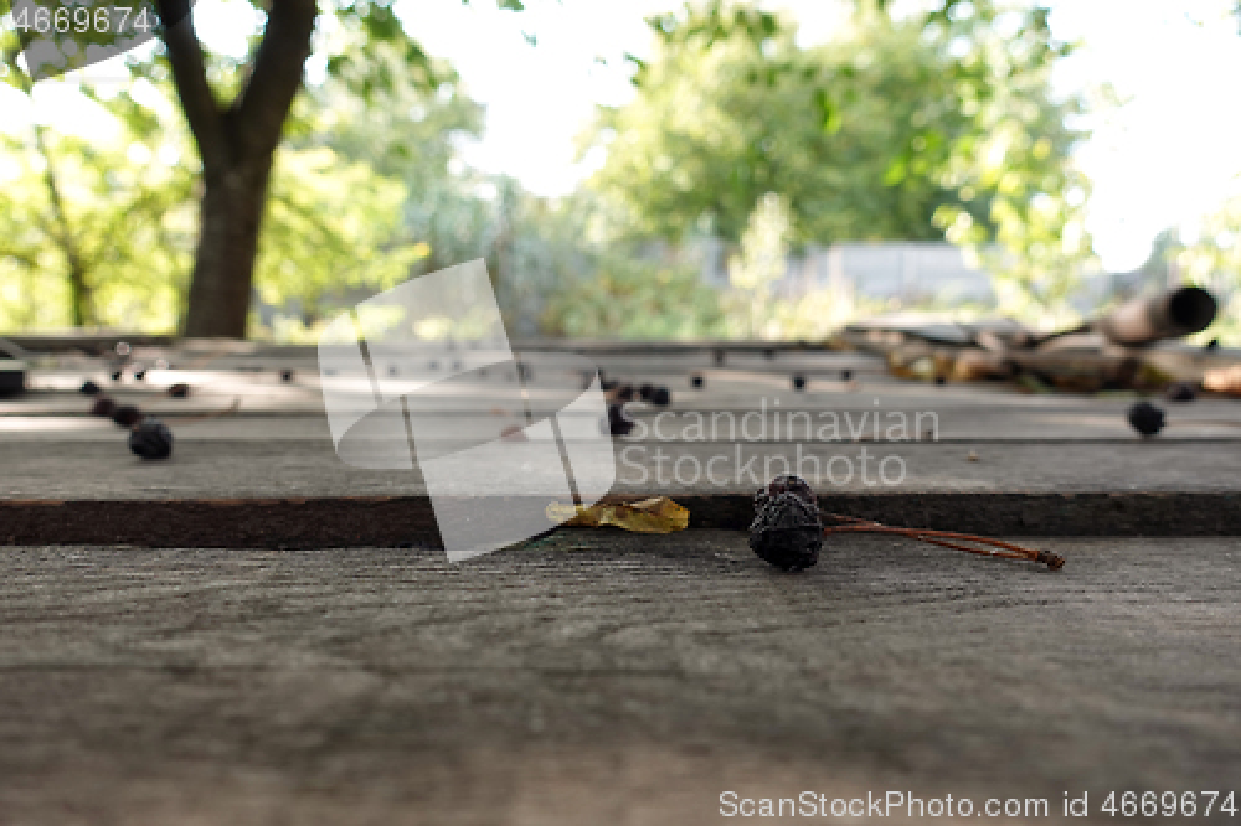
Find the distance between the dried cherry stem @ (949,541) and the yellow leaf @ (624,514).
2 inches
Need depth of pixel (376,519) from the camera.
6 inches
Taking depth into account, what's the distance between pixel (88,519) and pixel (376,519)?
2 inches
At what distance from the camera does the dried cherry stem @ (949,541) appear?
6 inches
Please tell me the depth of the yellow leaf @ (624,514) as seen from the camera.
6 inches
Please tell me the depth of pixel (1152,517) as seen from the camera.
7 inches
